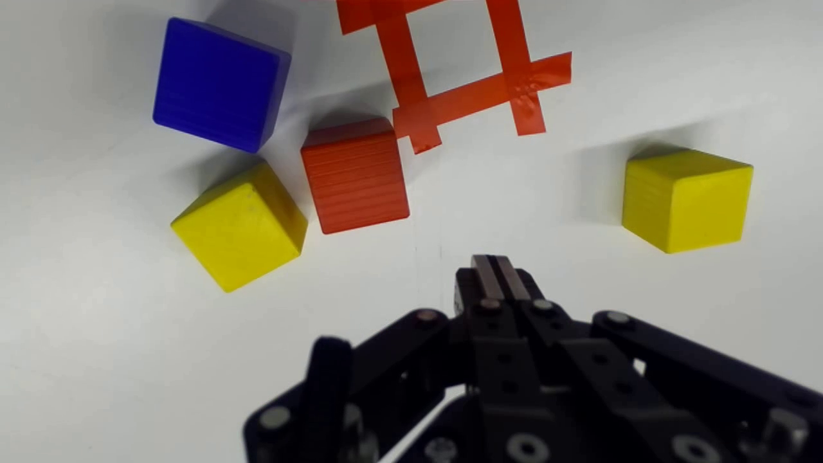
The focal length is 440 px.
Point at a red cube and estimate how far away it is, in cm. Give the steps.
Position in the image: (357, 183)
Endpoints: (309, 184), (401, 166)
Size in pixels = √((401 - 309)² + (184 - 166)²) = 94 px
Physical size ≈ 4.9 cm
Distance = focal length × physical size / size in pixels = 440 × 4.9 / 94 = 22.9 cm
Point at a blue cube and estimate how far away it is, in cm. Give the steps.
Position in the image: (218, 85)
Endpoints: (201, 138), (233, 33)
Size in pixels = √((233 - 201)² + (138 - 33)²) = 110 px
Physical size ≈ 5.1 cm
Distance = focal length × physical size / size in pixels = 440 × 5.1 / 110 = 20.4 cm
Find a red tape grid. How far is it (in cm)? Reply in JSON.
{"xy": [472, 98], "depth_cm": 27.2}
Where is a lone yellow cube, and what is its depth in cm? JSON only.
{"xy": [689, 199], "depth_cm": 25.9}
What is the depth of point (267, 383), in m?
0.331
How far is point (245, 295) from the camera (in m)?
0.303
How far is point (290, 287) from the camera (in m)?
0.304
